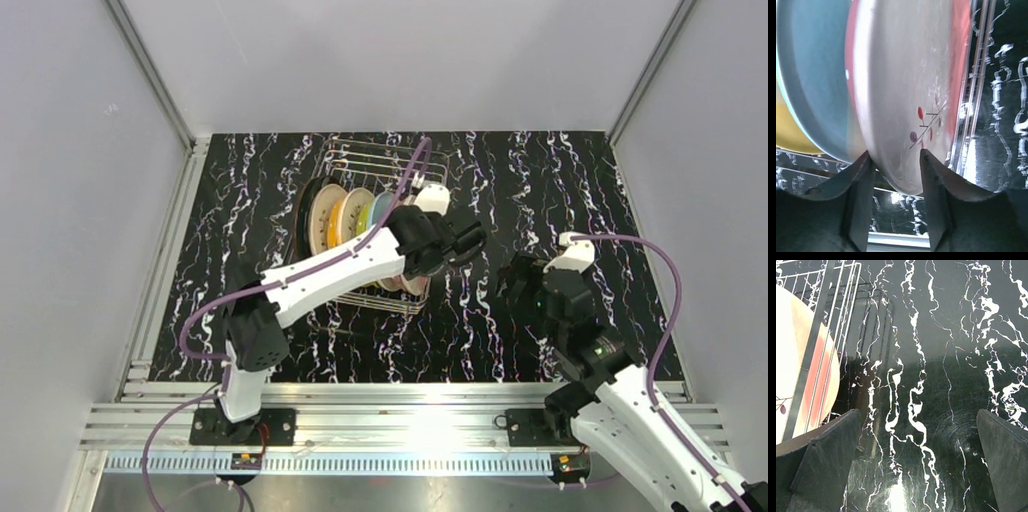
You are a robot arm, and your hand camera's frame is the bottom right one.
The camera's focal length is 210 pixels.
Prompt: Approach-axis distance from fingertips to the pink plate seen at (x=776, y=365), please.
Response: around 11.3 cm

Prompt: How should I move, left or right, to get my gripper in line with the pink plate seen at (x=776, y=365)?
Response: left

